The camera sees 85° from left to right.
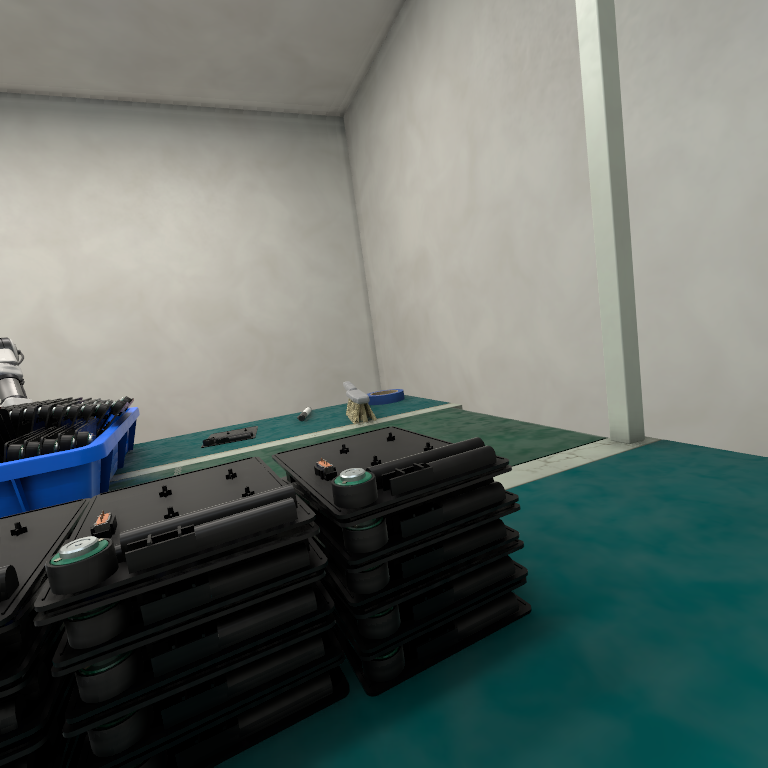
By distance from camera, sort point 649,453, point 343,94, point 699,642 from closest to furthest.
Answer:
point 699,642 < point 649,453 < point 343,94

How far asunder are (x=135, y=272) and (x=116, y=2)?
55.43 inches

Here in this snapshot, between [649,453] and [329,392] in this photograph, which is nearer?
[649,453]

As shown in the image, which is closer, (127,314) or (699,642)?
(699,642)

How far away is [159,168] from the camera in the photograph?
2.840 metres

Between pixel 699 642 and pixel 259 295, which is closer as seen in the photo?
pixel 699 642

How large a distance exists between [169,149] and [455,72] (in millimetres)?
2022

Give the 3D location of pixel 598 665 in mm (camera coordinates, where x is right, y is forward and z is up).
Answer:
(110, 213, -144)

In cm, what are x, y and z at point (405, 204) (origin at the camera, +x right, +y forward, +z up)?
(13.5, 261.6, 112.7)

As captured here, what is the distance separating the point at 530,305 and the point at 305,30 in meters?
2.060

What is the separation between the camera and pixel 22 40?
2.156 metres

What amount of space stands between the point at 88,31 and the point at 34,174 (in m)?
0.932

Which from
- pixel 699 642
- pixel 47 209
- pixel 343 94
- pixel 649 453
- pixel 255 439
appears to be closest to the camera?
pixel 699 642

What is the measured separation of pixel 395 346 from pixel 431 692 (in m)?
2.944

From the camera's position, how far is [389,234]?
2.897m

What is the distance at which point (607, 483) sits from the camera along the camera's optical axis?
0.432 metres

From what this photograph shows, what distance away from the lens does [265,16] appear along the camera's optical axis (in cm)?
221.8

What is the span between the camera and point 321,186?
10.709 feet

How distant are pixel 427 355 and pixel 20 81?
2897 millimetres

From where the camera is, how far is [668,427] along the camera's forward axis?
1306 mm

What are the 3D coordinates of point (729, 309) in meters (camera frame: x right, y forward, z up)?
(0.913, 1.101, 0.197)

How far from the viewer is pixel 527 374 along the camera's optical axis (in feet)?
6.084

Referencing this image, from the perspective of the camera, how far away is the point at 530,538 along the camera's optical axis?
1.132ft
